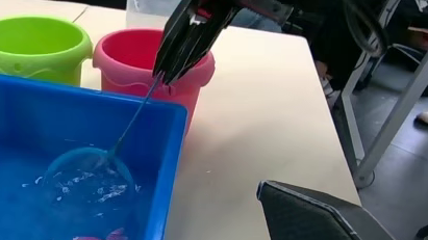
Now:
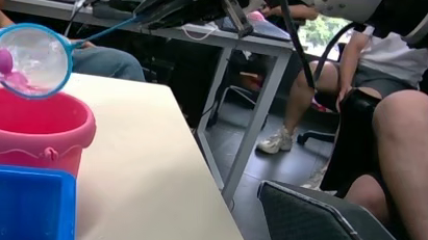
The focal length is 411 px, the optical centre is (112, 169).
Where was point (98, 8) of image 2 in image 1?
out of view
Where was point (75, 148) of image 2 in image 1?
[193, 85]
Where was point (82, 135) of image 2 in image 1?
[200, 74]
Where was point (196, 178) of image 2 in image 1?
[316, 130]
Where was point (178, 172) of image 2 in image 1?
[298, 123]
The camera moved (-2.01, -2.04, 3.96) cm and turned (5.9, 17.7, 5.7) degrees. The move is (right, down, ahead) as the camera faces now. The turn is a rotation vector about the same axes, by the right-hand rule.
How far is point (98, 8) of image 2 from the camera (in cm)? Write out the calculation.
Match in image 1: out of view, so can't triangulate
Estimated depth ≈ 114.5 cm
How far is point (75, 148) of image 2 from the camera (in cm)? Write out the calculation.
Match in image 1: (193, 85)
Lens distortion: small
With the camera's turn undone = (193, 85) rotated by (-5.9, -17.7, -5.7) degrees = (58, 128)
Parallax in y = 128 - 148 = -20 px
Pixels from centre = 128 - 169 = -41 px
Depth = (focal length · move down - pixels from centre · move ahead) / parallax = (411 · (-2.04) - (-41) · 3.96) / (-20) = (-838.44 - (-162.36)) / (-20) = -676.08 / (-20) = 33.8 cm
